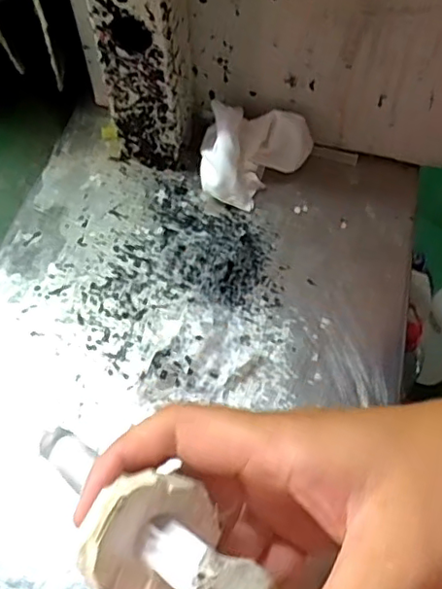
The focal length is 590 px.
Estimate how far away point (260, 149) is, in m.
0.343
